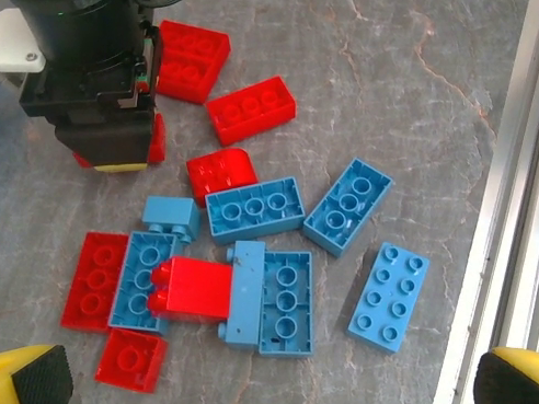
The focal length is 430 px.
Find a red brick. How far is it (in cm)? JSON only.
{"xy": [191, 285], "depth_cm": 24.9}
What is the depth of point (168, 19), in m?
0.41
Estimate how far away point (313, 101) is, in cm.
36.0
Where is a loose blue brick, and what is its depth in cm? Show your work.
Pixel: (389, 296)
Endpoints: (371, 342), (409, 251)
Apparent span = sqrt((409 - 371)^2 + (342 - 251)^2) = 99 px
Actual span: about 6.3 cm
Depth = focal length * actual span / apparent span = 430 * 6.3 / 99 = 27.4 cm
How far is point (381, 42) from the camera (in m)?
0.39
